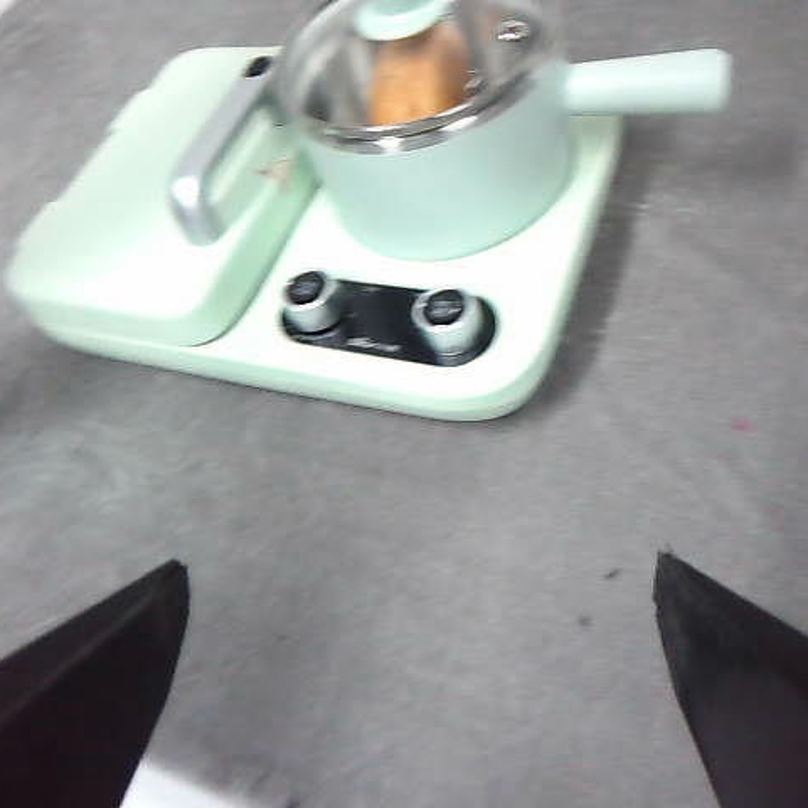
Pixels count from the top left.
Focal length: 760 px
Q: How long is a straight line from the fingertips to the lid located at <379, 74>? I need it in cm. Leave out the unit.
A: 36.3
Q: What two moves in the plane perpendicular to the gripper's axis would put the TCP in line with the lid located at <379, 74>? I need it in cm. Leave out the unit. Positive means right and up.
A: (-2.3, 8.8)
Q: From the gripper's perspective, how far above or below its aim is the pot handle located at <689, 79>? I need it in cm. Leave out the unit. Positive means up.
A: 8.4
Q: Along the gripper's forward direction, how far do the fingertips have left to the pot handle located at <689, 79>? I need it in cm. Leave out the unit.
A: 30.7
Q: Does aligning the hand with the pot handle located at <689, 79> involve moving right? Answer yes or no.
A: Yes.
